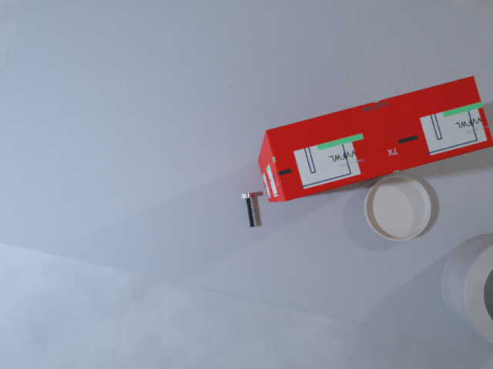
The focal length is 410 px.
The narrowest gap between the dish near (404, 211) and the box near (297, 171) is 0.5 cm.
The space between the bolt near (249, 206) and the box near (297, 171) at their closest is 1.3 cm.
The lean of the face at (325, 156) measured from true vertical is 90 degrees.
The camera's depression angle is 87 degrees.
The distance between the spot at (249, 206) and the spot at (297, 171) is 17.6 cm.
